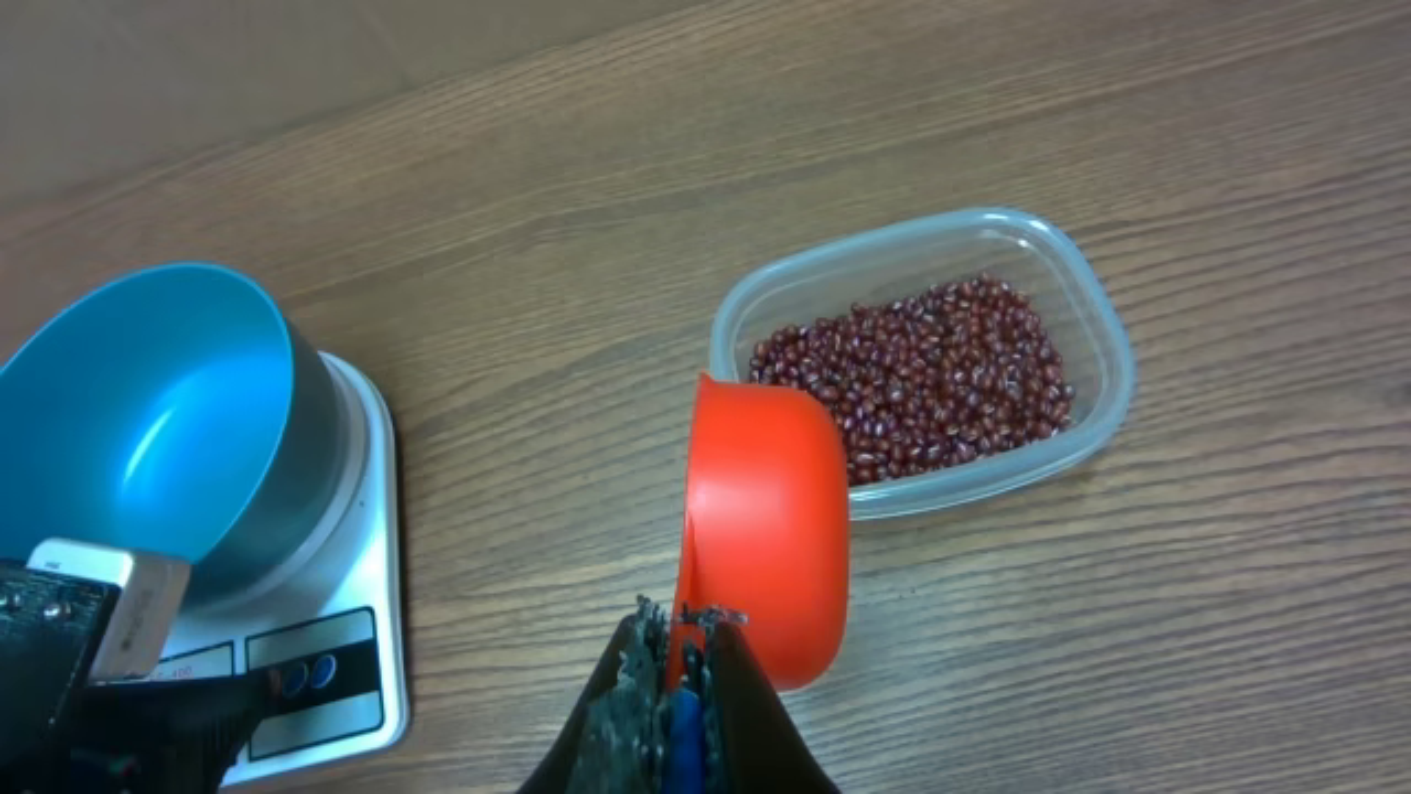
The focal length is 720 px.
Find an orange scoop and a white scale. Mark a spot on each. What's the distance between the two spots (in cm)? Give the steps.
Orange scoop: pixel (766, 466), depth: about 11.9 cm
White scale: pixel (311, 625), depth: about 34.0 cm
Offset in the image plane: about 22.0 cm
Depth offset = 34.0 - 11.9 = 22.1 cm
Distance = sqrt(offset in the image plane^2 + depth offset^2) = sqrt(22.0^2 + 22.1^2) = 31.2 cm
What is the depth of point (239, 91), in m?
0.495
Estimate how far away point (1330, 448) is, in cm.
31.2
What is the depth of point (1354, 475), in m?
0.306
